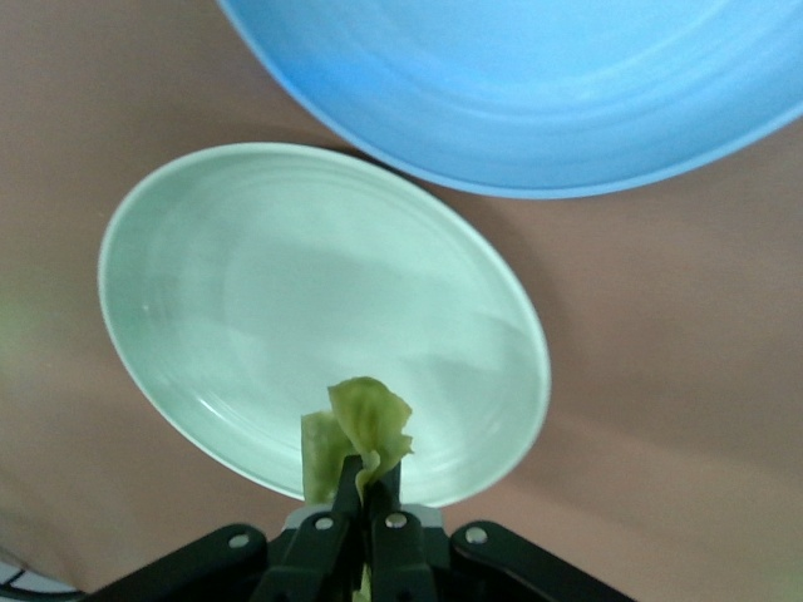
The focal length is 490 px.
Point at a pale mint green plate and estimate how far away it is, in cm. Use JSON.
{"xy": [252, 302], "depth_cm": 22.4}
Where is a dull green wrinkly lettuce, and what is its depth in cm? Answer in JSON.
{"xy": [360, 433], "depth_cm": 15.3}
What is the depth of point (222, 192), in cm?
19.0
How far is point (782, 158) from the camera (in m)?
0.15
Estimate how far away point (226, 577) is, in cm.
10.1
